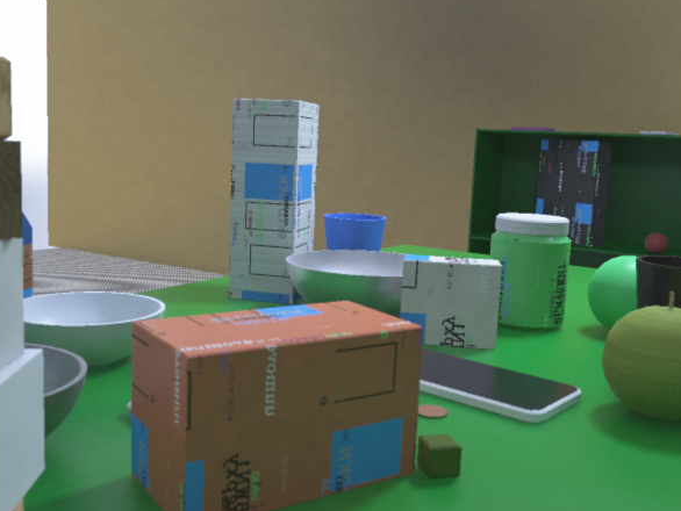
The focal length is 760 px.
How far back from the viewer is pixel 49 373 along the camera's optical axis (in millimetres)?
431

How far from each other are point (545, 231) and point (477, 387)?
0.227m

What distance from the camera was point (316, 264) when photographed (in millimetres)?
782

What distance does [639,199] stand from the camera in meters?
2.208

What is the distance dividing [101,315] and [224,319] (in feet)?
0.878

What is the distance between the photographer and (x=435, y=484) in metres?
0.374

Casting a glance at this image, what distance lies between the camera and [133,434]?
365mm

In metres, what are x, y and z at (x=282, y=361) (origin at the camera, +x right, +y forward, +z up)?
(-0.025, 0.331, -0.046)

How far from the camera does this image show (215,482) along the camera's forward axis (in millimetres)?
321

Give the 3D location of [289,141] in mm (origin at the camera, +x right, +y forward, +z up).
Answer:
(-49, 744, 112)

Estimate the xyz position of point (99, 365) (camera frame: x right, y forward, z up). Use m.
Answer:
(-0.170, 0.539, -0.077)

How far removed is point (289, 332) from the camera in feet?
1.149

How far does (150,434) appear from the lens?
0.345m

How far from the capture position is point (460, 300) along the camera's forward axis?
2.051 ft
